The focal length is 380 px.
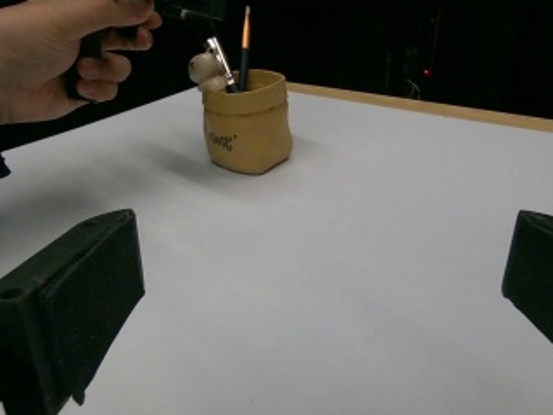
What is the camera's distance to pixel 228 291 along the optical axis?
0.22 m

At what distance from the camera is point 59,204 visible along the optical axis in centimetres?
33.4

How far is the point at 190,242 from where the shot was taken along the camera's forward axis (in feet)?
0.88

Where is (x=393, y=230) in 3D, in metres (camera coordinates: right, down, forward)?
(0.080, 0.016, 0.254)

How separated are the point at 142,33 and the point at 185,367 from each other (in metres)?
0.26

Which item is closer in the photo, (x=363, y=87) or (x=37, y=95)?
(x=37, y=95)

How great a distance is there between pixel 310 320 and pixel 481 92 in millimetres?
1694

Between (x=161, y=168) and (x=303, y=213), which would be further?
(x=161, y=168)

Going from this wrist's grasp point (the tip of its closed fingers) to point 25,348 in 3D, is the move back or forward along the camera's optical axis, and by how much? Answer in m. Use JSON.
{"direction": "back", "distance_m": 0.056}

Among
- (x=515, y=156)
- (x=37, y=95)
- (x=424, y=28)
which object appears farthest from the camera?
(x=424, y=28)

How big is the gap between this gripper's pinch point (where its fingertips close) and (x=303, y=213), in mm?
173

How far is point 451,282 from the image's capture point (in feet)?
0.69

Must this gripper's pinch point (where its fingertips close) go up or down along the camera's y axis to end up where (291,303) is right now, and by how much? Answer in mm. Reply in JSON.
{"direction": "down", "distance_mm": 47}

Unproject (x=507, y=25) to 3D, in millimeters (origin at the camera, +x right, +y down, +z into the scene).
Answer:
(872, -689, 1380)

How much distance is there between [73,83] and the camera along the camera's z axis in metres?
0.30

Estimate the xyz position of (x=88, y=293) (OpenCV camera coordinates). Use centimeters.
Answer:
(-3.4, 1.6, 6.9)

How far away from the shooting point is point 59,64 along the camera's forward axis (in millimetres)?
269

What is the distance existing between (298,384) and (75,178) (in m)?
0.31

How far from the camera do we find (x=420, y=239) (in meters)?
0.24

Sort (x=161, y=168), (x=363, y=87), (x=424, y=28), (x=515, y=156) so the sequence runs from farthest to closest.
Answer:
(x=424, y=28) > (x=363, y=87) > (x=161, y=168) > (x=515, y=156)

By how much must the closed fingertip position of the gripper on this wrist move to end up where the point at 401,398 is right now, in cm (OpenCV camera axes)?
(4.1, 7.5, 4.6)

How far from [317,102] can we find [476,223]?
29.8cm

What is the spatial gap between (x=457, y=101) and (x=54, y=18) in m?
1.81

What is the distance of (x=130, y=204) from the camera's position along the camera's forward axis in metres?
0.32

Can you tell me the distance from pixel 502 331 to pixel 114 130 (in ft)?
1.52

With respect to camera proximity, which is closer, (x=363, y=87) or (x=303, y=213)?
(x=303, y=213)

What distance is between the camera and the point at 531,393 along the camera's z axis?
15.3cm
